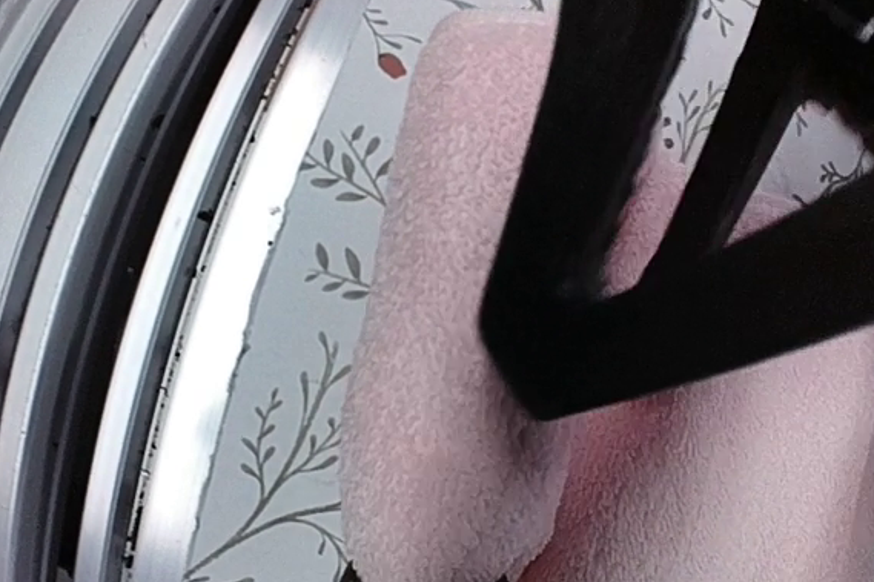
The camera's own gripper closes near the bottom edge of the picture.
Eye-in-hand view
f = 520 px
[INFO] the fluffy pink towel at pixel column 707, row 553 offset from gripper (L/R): Right: 71 millimetres.
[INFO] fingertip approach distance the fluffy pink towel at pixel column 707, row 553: 9 millimetres.
